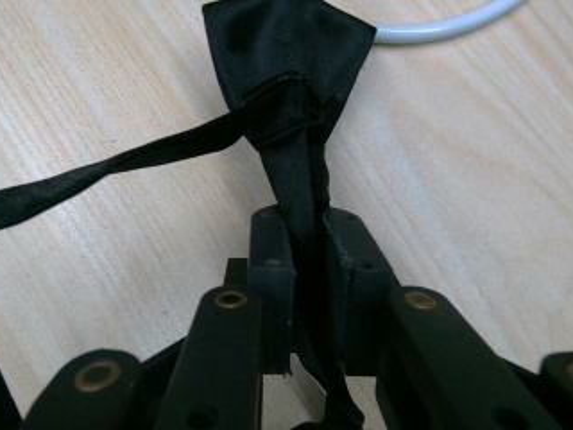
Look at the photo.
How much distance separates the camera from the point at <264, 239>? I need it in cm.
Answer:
8.4 cm.
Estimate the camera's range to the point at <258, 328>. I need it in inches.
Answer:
2.5 in.
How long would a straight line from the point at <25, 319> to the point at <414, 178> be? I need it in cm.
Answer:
12.5 cm.
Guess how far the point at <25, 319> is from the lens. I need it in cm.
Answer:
11.1 cm.
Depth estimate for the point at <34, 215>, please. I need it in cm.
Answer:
11.4 cm.
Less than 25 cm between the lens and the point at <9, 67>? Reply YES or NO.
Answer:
YES.
